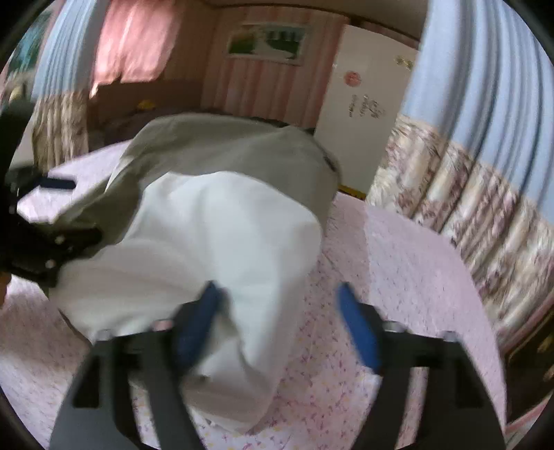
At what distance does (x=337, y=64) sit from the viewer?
6.099 ft

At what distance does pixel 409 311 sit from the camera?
0.235 meters

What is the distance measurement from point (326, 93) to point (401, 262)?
2.419 meters

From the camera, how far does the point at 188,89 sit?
2711mm

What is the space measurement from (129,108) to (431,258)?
3.071m

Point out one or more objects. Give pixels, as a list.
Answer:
- garment (221, 235)

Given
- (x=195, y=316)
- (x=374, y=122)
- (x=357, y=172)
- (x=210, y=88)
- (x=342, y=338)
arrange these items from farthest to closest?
(x=210, y=88) > (x=357, y=172) > (x=374, y=122) > (x=342, y=338) > (x=195, y=316)

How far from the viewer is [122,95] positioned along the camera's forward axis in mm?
1674

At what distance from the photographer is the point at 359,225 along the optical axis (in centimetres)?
40.4

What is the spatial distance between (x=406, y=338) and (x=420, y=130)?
47.9 cm

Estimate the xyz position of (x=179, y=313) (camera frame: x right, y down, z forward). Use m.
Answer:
(-0.040, 0.035, 0.075)

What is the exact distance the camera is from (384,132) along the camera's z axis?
6.798 ft

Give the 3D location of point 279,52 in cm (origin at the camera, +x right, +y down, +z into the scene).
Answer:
(1.4, -258.7, 236.9)

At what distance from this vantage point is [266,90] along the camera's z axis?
9.033 ft

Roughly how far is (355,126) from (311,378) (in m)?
2.556

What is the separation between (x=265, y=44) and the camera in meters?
2.336

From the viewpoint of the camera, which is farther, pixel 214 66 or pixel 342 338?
pixel 214 66

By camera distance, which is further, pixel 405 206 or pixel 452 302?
pixel 405 206
